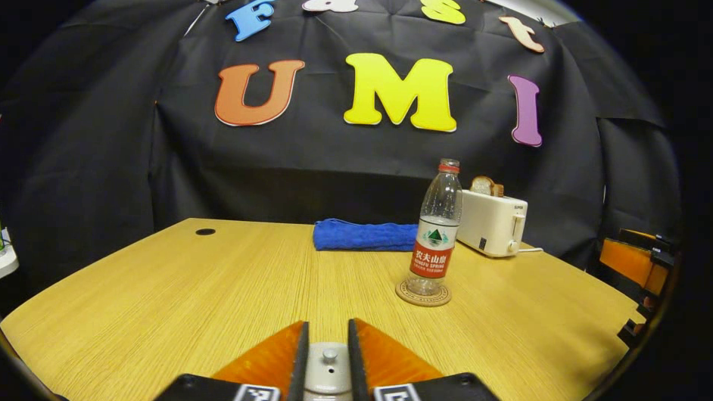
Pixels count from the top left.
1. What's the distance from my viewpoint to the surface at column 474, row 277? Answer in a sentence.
It's roughly 38.2 centimetres from the lens.
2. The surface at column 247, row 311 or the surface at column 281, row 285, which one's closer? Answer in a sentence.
I'd say the surface at column 247, row 311.
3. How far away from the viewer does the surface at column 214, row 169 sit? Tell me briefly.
Estimated at 64.2 centimetres.
